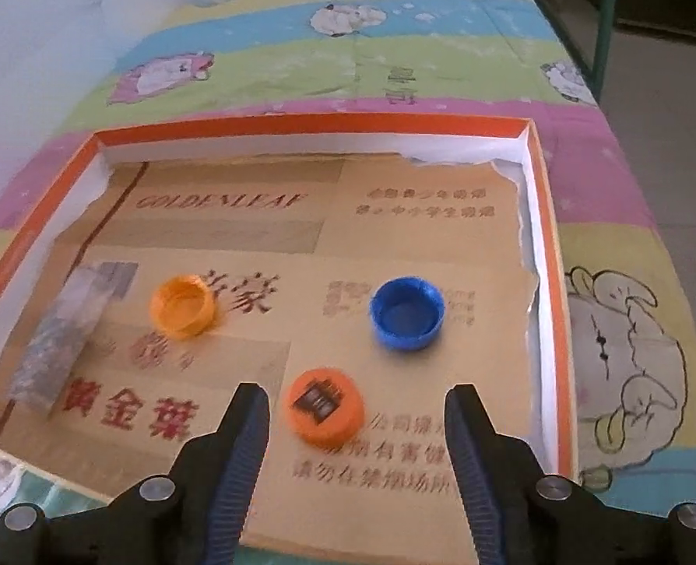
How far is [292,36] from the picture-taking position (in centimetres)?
44.0

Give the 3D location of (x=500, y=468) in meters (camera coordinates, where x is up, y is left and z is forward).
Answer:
(-0.036, -0.029, 0.084)

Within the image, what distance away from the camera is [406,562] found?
0.147 m

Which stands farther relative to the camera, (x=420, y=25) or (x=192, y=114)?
(x=420, y=25)

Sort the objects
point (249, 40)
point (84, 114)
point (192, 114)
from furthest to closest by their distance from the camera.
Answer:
point (249, 40) > point (84, 114) > point (192, 114)

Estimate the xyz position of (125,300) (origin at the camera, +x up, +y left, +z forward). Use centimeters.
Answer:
(-1.0, 11.7, 23.4)

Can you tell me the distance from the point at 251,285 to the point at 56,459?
5.09 inches

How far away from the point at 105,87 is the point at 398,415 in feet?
1.517

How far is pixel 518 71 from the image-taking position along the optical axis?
0.345 metres

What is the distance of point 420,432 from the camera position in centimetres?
17.7

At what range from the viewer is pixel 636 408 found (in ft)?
0.552

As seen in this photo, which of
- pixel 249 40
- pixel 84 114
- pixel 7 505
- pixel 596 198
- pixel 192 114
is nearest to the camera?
pixel 7 505

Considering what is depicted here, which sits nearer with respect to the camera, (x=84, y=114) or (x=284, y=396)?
(x=284, y=396)

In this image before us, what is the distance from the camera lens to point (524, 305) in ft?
0.665

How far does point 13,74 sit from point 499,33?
1.534 ft

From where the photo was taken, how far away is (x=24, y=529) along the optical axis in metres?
0.061

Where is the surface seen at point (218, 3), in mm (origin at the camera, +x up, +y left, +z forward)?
(392, 186, 580)

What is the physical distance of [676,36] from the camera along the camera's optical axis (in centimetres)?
152.6

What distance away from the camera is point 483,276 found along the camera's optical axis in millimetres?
216

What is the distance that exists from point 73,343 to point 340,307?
138 mm

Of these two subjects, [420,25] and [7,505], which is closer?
[7,505]

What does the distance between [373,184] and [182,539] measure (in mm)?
226

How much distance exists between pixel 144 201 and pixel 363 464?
0.709 ft
